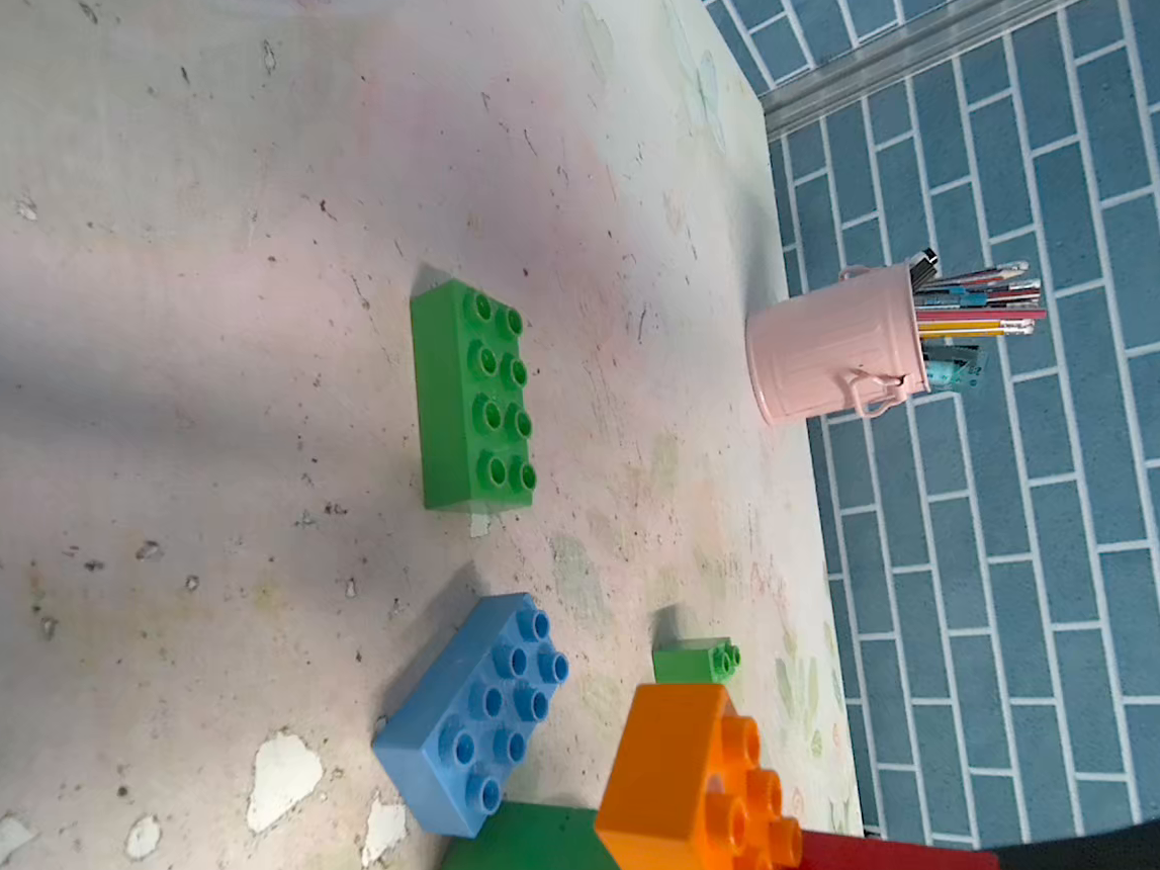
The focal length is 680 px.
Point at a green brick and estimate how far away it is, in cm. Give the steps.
Position in the image: (478, 474)
Edge pixels: (465, 284), (481, 509)
Span in pixels = √((481 − 465)² + (509 − 284)²) = 226 px
Real span ≈ 6.5 cm
Depth = focal length × real span / span in pixels = 680 × 6.5 / 226 = 19.6 cm
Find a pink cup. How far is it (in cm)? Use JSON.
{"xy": [836, 343], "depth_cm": 49.5}
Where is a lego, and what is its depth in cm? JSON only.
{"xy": [452, 744], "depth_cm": 17.3}
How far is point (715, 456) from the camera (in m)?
0.438
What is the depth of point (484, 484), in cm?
20.3
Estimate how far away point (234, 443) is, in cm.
15.9
